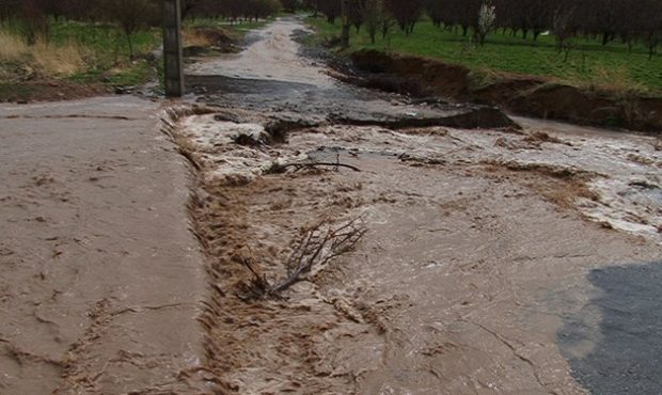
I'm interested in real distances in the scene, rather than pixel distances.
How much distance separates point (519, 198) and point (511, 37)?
1487 inches

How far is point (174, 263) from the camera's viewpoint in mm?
5484

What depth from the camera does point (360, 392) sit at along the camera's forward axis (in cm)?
419

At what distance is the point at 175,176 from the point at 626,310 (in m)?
5.44

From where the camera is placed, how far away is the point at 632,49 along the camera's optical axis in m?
35.2

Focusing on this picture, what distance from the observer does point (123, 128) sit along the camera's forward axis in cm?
1066

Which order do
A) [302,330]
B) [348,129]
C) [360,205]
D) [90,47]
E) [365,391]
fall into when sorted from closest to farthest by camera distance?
[365,391], [302,330], [360,205], [348,129], [90,47]

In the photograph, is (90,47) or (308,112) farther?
(90,47)

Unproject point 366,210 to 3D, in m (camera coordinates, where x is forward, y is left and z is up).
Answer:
(8.03, -0.47, -0.17)

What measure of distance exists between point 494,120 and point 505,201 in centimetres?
663

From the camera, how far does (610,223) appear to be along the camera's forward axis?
7.85 meters

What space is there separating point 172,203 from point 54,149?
3.05m

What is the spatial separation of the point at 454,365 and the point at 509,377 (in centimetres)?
40

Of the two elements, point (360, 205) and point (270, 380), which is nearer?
point (270, 380)

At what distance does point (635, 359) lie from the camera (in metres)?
4.64

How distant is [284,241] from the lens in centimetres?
693

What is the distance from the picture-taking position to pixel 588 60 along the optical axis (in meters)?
24.3

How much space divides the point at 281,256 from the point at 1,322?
9.35ft

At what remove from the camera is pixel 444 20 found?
1987 inches

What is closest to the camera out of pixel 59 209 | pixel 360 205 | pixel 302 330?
pixel 302 330

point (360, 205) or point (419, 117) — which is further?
point (419, 117)

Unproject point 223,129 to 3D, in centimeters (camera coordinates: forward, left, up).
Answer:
(1162, 203, 128)

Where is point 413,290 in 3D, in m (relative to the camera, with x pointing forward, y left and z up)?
(5.77, -0.78, -0.88)
